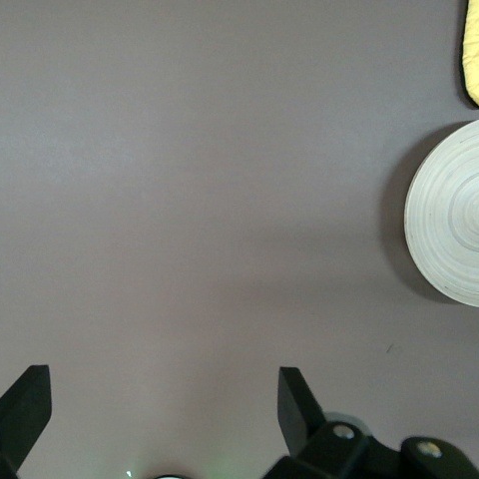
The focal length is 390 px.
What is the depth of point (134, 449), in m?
0.70
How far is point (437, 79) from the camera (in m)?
0.60
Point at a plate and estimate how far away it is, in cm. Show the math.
Pixel: (463, 225)
Edge pixels: (454, 132), (454, 298)
Apparent size = 298 - 132 = 166 px
Actual size ≈ 25.9 cm
Distance = focal length × actual size / apparent size = 390 × 25.9 / 166 = 60.8 cm
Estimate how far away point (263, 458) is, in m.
0.70
